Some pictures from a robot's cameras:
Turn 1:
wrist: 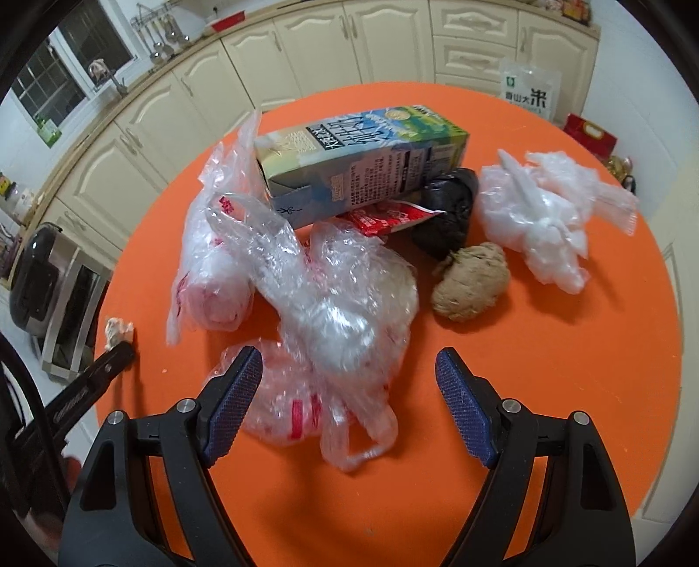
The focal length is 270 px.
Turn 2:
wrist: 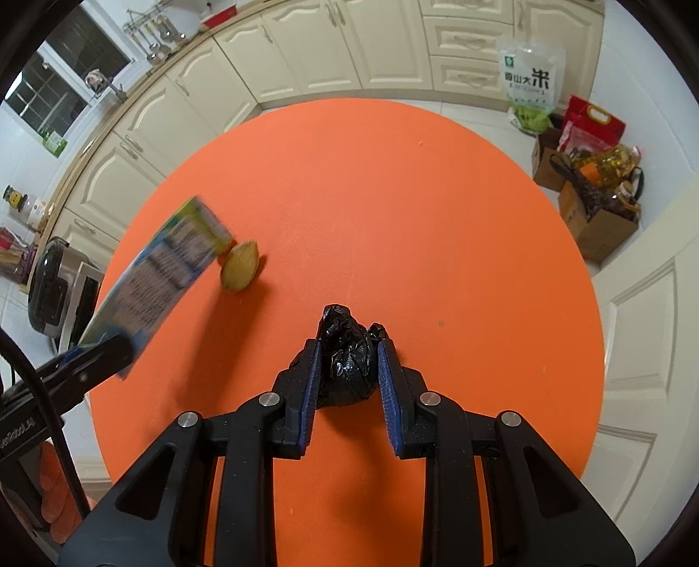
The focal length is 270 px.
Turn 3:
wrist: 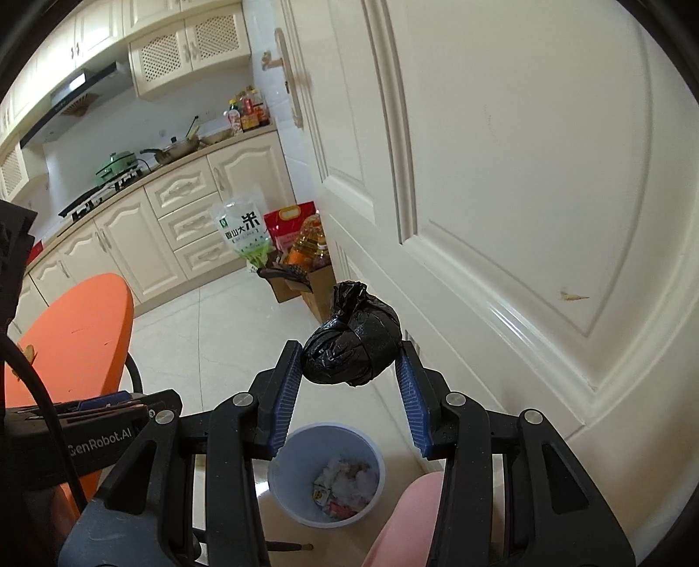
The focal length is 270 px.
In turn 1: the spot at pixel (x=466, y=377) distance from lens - 0.085 metres
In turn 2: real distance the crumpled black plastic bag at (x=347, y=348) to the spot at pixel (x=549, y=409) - 0.116 metres
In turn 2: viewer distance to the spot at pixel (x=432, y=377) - 0.130 metres
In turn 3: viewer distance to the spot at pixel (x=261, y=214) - 1.393 metres
